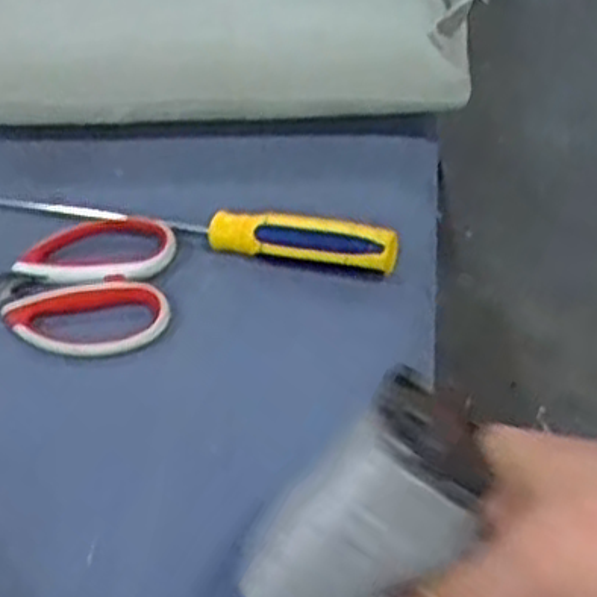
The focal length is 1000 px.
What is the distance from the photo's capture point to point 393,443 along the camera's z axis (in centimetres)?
31.7

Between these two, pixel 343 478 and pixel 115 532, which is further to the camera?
pixel 115 532

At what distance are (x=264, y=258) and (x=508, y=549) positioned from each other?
29.5 cm

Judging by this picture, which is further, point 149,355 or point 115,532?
point 149,355

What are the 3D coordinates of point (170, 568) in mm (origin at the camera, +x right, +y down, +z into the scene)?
(-59, 125, 474)

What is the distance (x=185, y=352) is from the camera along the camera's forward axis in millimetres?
549

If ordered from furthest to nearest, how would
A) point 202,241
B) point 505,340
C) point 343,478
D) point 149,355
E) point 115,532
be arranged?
point 505,340 > point 202,241 > point 149,355 > point 115,532 > point 343,478

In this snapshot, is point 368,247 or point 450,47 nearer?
point 368,247

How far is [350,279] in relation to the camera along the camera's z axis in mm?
578

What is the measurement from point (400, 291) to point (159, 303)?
0.14m

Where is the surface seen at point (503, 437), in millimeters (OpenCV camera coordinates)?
(73, 49, 358)

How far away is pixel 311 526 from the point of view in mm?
332

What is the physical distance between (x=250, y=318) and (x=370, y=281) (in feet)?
0.24

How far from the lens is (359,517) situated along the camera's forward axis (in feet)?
1.07

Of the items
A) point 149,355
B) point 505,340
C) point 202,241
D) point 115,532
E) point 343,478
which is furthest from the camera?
point 505,340

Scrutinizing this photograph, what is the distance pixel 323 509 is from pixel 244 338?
0.23 metres

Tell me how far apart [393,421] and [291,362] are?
22.9 cm

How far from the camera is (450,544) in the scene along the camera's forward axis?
335mm

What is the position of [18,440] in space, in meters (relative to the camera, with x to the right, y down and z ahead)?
(-0.141, 0.071, 0.520)

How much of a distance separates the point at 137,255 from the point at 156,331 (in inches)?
2.41

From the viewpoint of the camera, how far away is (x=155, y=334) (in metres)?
0.56

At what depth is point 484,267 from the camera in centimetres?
134.3

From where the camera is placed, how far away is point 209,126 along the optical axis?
67.5cm
